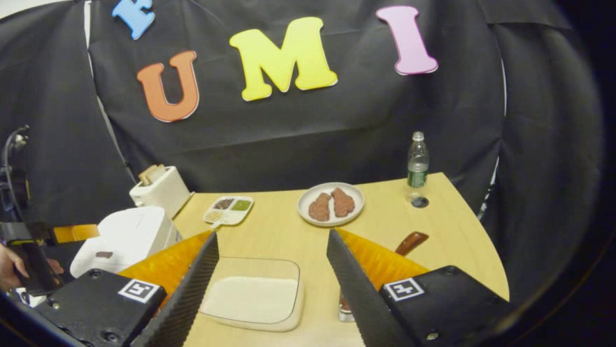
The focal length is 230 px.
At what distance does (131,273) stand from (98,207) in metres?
1.116

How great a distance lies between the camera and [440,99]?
27.88 inches

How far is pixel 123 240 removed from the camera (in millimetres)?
363

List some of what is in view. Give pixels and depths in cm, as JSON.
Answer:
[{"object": "spoon handle", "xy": [411, 243], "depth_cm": 28.2}]

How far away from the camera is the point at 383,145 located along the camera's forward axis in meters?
0.800

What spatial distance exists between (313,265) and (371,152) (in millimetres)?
515

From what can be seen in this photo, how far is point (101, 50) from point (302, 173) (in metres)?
1.114

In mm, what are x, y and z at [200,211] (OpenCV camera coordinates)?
(-387, 168, 743)

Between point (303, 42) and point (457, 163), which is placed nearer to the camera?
point (303, 42)

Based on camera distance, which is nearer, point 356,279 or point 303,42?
point 356,279

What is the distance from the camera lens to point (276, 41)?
67.0 centimetres

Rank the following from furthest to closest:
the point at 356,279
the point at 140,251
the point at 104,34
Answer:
the point at 104,34 > the point at 140,251 > the point at 356,279

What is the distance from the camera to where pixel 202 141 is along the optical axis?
83.6cm

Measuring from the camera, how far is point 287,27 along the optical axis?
2.114 feet

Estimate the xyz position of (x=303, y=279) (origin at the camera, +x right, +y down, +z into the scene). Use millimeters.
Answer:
(1, 263, 443)

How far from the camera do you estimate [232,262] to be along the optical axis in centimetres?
50.6

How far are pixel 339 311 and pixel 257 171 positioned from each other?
676 millimetres

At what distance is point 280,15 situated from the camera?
0.622 m
